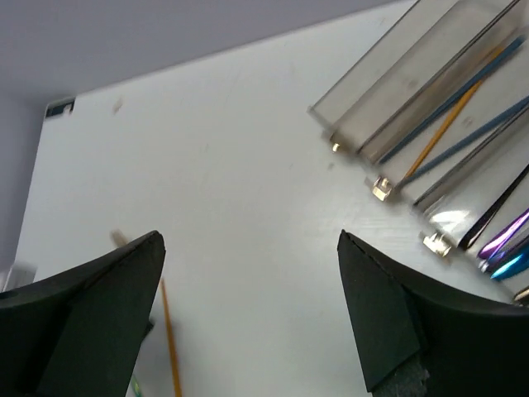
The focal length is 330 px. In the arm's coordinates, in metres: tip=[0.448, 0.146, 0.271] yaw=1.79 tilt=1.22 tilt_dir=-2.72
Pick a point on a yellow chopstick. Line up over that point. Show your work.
Yellow chopstick: at (173, 357)
Where the gripper would land: (364, 274)
Error right in the picture ≈ -0.275 m
Error up in the picture ≈ -0.112 m
Picture right, in the arm's axes = (cos(yaw), sin(yaw)) = (cos(1.79), sin(1.79)) = (-0.217, 0.976)
Picture up, in the arm's axes = (-sin(yaw), cos(yaw)) = (-0.976, -0.217)
Move = error right * picture right + error up * picture up = -0.275 * (-0.217, 0.976) + (-0.112) * (-0.976, -0.217) = (0.169, -0.244) m
Target = tip + move = (0.448, 0.146) + (0.169, -0.244) = (0.617, -0.098) m
Length of the move = sqrt(0.169^2 + (-0.244)^2) = 0.297 m
Lined up to begin with (within 0.02 m)? 0.297 >= 0.02, so no
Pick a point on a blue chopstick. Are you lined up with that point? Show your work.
Blue chopstick: at (494, 64)
Where the gripper would land: (364, 274)
Error right in the picture ≈ 0.157 m
Error up in the picture ≈ 0.219 m
Picture right, in the arm's axes = (cos(yaw), sin(yaw)) = (cos(1.79), sin(1.79)) = (-0.217, 0.976)
Picture up, in the arm's axes = (-sin(yaw), cos(yaw)) = (-0.976, -0.217)
Move = error right * picture right + error up * picture up = 0.157 * (-0.217, 0.976) + 0.219 * (-0.976, -0.217) = (-0.248, 0.106) m
Target = tip + move = (0.448, 0.146) + (-0.248, 0.106) = (0.200, 0.252) m
Length of the move = sqrt((-0.248)^2 + 0.106^2) = 0.270 m
Lined up (within 0.02 m)? 0.270 >= 0.02, so no
